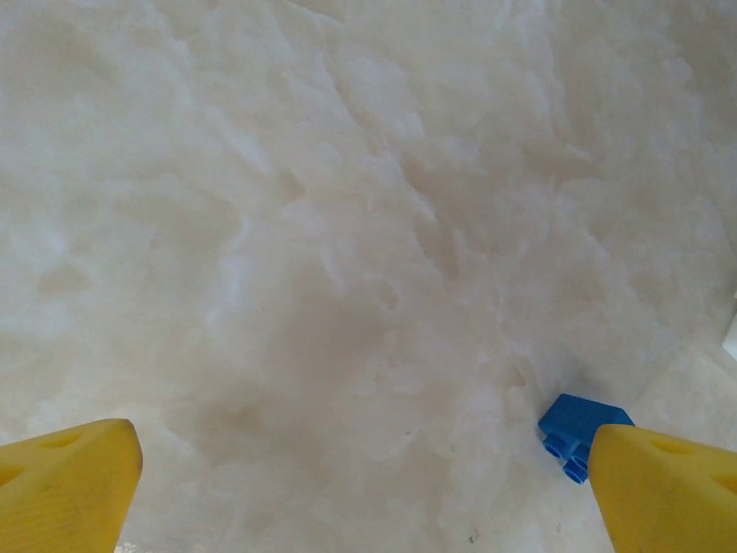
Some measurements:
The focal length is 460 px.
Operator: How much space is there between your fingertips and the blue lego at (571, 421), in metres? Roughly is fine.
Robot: 0.13
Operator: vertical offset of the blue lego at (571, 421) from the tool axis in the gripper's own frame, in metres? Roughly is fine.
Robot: down: 0.06
